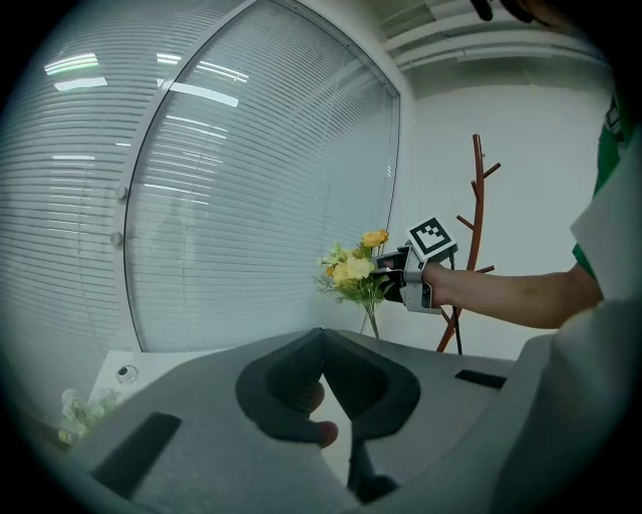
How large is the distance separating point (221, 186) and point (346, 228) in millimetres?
500

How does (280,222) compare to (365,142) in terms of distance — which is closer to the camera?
(280,222)

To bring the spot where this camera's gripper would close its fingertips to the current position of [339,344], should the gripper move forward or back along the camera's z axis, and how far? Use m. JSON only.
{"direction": "back", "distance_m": 0.026}

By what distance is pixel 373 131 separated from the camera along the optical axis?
2.196 feet

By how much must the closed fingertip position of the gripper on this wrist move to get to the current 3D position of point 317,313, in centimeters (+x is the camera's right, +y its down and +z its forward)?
(-2.8, 20.6, 53.6)

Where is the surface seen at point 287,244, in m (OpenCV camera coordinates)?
(-0.116, -0.037, 0.500)

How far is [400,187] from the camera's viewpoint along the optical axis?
832 millimetres

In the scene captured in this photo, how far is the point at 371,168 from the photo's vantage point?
0.704m

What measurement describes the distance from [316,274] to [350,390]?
532 millimetres

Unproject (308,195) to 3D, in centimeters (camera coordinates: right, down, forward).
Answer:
(-4.8, -21.3, 51.4)

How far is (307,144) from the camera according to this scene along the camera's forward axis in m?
0.467

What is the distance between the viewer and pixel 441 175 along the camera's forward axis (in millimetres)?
670

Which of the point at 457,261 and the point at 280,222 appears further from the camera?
the point at 457,261

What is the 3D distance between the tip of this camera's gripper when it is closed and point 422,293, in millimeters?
193

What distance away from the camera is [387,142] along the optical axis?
760 mm

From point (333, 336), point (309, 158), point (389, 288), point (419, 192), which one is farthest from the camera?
point (419, 192)

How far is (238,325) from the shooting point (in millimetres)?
436

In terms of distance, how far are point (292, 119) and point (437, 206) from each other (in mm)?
814

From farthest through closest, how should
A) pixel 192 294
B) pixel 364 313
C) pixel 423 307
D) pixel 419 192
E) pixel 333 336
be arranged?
pixel 364 313 → pixel 419 192 → pixel 192 294 → pixel 423 307 → pixel 333 336

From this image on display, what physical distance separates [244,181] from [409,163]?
0.952 metres

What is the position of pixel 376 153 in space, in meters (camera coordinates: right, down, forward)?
(0.299, -0.560, 0.709)

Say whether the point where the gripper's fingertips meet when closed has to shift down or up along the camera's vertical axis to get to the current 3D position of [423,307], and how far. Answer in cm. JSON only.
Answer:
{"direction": "down", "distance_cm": 3.3}

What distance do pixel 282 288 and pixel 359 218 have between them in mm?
476

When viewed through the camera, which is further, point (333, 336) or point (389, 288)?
point (389, 288)

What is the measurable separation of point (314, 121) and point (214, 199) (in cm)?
45.4

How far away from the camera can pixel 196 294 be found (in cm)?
34.7

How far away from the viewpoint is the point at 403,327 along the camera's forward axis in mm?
777
